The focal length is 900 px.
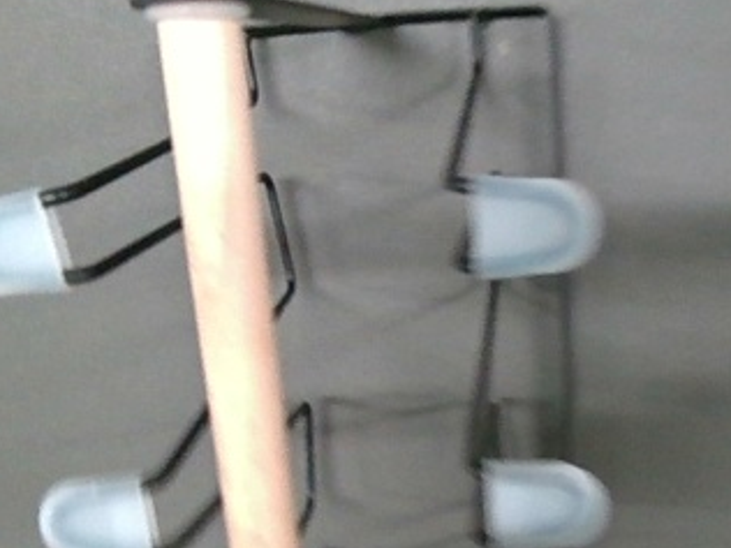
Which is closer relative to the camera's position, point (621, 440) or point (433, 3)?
point (433, 3)

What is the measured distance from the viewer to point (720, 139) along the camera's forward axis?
31.0 centimetres

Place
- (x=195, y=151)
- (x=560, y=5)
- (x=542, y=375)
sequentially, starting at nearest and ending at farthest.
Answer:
(x=195, y=151), (x=560, y=5), (x=542, y=375)

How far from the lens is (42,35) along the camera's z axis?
13.60 inches

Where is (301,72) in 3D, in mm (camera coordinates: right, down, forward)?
(-21, -70, 332)

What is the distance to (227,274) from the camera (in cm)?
15.5

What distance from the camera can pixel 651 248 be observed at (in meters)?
0.32

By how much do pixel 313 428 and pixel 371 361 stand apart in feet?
0.12

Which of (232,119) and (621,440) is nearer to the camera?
(232,119)

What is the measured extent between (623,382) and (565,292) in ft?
0.14

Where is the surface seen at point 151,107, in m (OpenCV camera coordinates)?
(-0.075, -0.059, 0.344)

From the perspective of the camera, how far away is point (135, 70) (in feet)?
1.12

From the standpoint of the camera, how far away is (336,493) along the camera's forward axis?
0.36 m

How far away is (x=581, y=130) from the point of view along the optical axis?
31.8 centimetres

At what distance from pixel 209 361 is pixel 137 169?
0.658 feet

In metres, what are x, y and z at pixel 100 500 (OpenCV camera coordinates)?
(-0.058, 0.050, 0.206)

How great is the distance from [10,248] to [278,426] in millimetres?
70

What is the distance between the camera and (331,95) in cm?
33.2

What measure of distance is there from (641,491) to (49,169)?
0.26 m

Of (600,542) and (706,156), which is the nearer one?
(706,156)

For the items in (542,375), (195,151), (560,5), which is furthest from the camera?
(542,375)

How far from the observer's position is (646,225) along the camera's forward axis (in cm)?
32.1

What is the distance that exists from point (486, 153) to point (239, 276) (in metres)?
0.19
